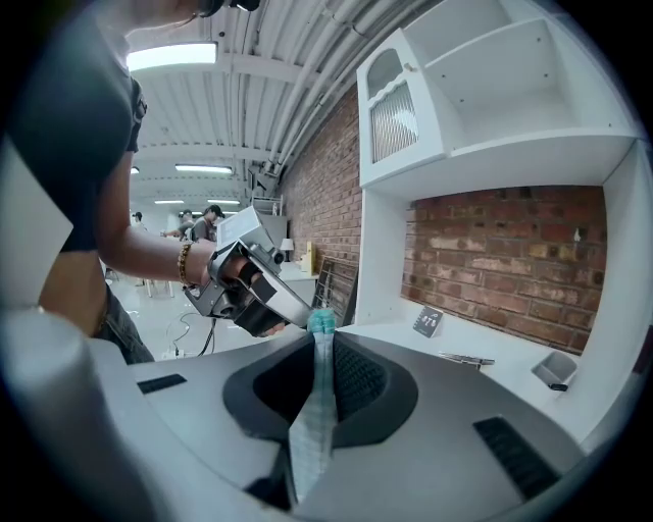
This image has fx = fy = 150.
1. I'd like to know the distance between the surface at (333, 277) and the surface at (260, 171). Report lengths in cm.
346.8
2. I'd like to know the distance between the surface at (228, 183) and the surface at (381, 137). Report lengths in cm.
454.4
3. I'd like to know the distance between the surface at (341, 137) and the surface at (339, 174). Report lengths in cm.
38.0
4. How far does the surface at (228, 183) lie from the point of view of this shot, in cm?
354.2
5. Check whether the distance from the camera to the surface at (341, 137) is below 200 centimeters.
Yes.
